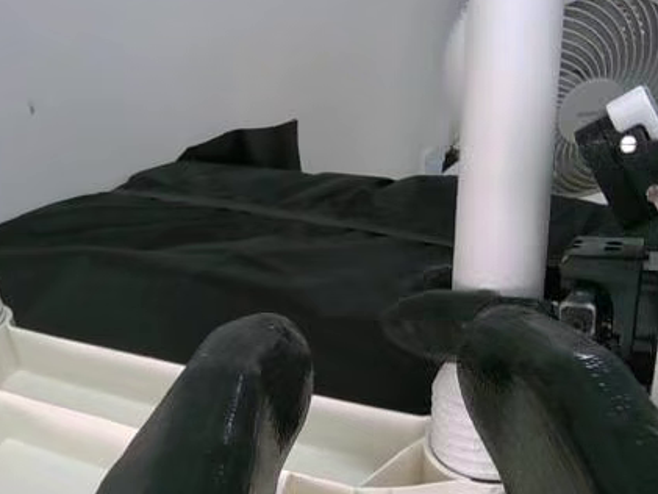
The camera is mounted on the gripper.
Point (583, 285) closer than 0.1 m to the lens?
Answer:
No.
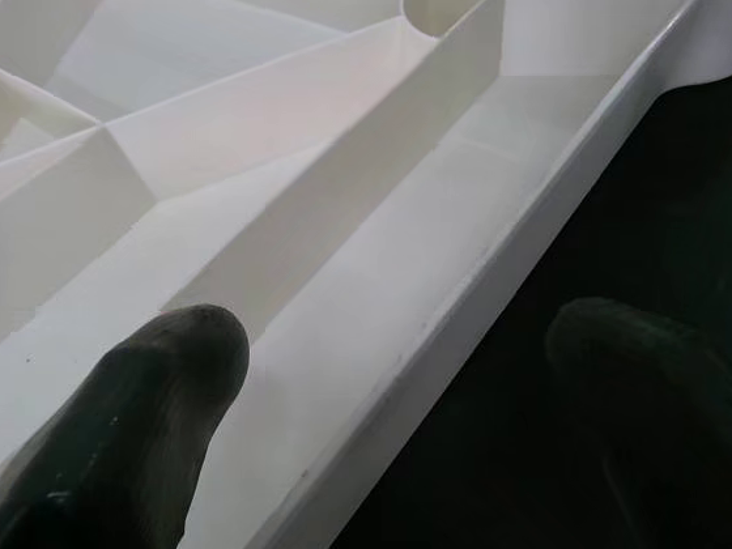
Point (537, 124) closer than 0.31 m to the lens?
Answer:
Yes.
